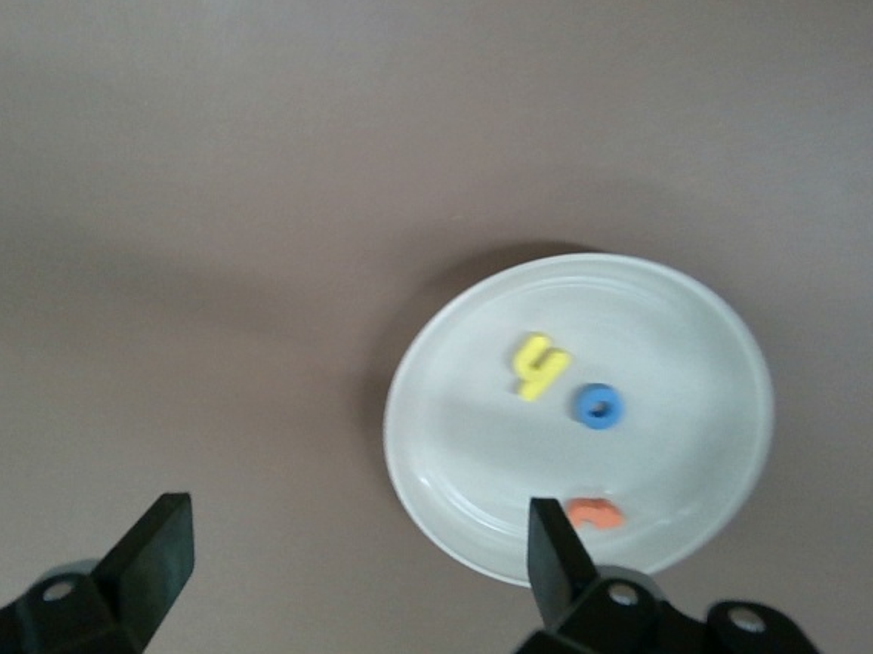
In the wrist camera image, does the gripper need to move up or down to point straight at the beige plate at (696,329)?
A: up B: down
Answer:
A: up
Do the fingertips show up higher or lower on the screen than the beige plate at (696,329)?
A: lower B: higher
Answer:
A: lower
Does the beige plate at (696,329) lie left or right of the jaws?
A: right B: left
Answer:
A: right
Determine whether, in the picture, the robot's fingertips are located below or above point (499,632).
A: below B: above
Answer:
B: above
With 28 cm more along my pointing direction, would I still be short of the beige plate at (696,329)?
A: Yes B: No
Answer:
B: No
